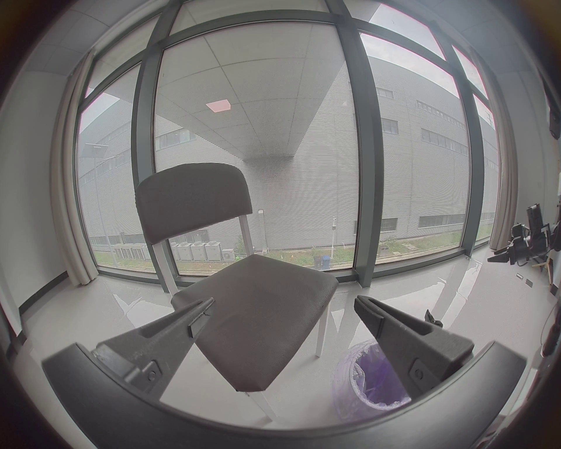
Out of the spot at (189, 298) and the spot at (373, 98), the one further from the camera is the spot at (373, 98).
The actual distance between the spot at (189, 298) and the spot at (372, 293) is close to 102.5cm.
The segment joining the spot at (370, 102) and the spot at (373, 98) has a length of 3.4cm.
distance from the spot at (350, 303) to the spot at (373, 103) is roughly 115.7cm
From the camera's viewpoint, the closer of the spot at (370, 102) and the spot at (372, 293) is the spot at (370, 102).
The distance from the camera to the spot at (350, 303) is 81.6cm.
